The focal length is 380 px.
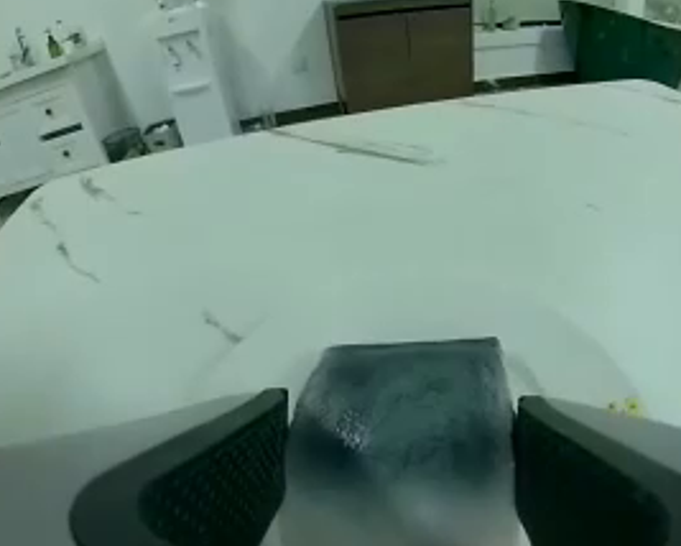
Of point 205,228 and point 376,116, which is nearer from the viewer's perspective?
point 205,228

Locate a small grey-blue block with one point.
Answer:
(401,447)

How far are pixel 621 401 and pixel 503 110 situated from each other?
11.48 inches

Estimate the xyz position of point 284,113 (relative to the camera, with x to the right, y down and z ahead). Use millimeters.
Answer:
(-403, -1066, 2482)

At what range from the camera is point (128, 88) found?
223.2 centimetres

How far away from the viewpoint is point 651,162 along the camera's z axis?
22.2 cm

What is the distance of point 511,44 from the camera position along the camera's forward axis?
88.42 inches

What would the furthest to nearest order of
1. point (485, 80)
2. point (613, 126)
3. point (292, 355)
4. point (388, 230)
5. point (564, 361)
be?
point (485, 80) → point (613, 126) → point (388, 230) → point (292, 355) → point (564, 361)

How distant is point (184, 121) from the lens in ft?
7.095

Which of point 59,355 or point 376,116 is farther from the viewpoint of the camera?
point 376,116

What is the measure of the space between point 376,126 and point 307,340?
0.229 metres

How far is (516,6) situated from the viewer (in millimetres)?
2205

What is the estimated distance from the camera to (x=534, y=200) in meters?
0.214

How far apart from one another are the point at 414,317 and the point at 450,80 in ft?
7.222

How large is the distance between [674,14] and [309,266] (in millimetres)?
4263

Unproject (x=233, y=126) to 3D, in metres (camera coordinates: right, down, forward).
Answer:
(-0.692, -0.899, 2.304)

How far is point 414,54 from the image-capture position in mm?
1862

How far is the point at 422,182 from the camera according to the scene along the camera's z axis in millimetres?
248
